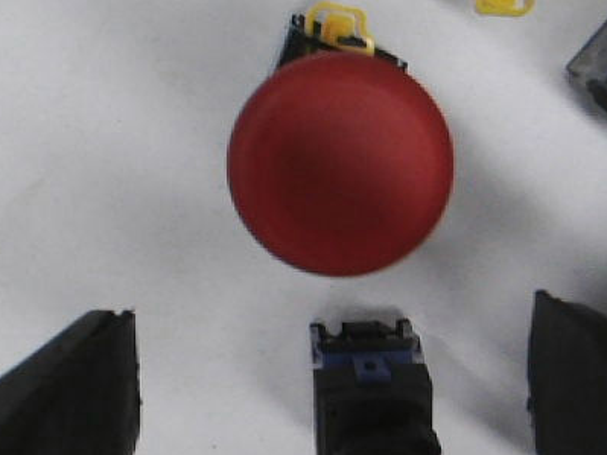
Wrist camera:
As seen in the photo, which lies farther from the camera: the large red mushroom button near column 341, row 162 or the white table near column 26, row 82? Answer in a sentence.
For the large red mushroom button near column 341, row 162 versus the white table near column 26, row 82, the deeper object is the white table.

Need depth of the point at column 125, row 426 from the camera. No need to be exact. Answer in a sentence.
The z-distance from the camera to the point at column 125, row 426 is 0.12 metres.

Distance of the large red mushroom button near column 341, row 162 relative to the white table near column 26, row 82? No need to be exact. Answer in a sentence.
Between the white table near column 26, row 82 and the large red mushroom button near column 341, row 162, the distance is 0.11 metres.

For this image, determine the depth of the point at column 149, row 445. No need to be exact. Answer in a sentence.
In camera coordinates, the point at column 149, row 445 has a depth of 0.23 metres.

